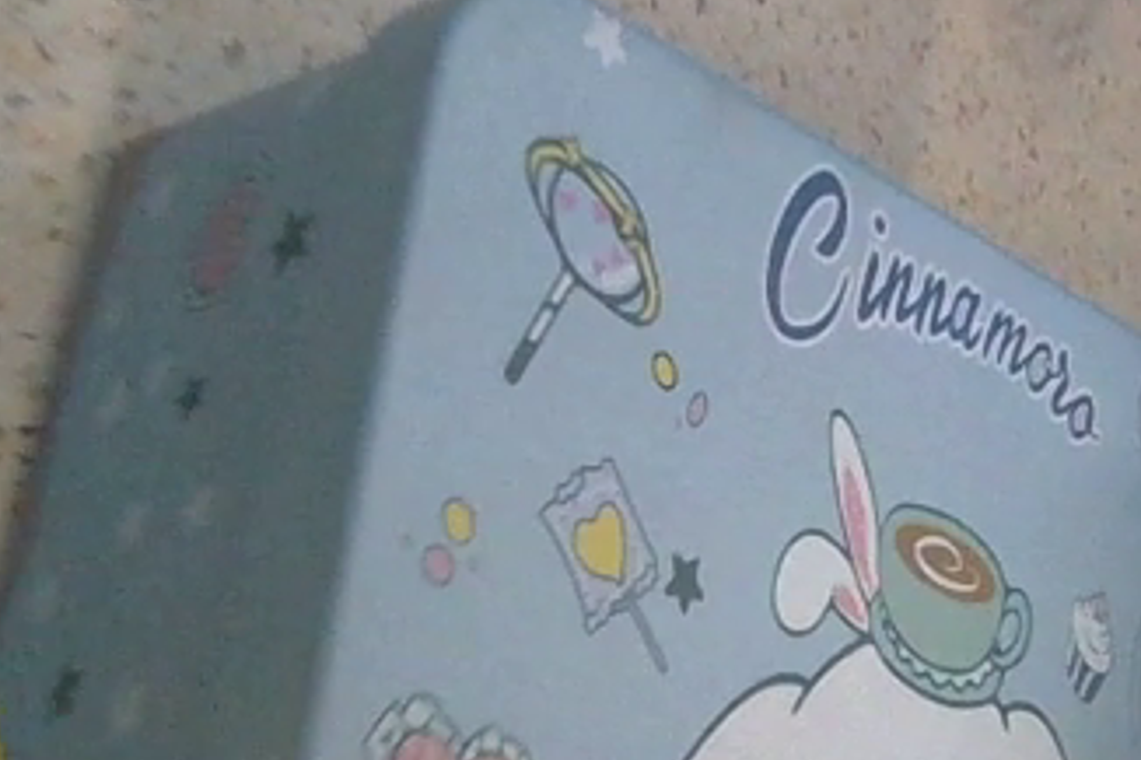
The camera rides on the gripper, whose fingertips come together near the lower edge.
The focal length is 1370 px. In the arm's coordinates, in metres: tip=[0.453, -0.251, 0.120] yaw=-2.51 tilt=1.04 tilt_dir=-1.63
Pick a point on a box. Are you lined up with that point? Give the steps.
Box: pixel (596, 625)
Going straight down, the gripper lands at: (384, 710)
Gap right in the image ≈ 0.025 m
Gap up in the image ≈ 0.007 m
Image right, in the arm's axes = (cos(yaw), sin(yaw)) = (cos(-2.51), sin(-2.51)) = (-0.807, -0.590)
Image up, in the arm's axes = (-sin(yaw), cos(yaw)) = (0.590, -0.807)
Move = gap right × image right + gap up × image up = 0.025 × (-0.807, -0.590) + 0.007 × (0.590, -0.807) = (-0.016, -0.020) m
Goal = tip + move = (0.453, -0.251) + (-0.016, -0.020) = (0.437, -0.271) m
Length of the move = √((-0.016)² + (-0.020)²) = 0.026 m
Lined up (within 0.02 m)? 0.026 ≥ 0.02, so no
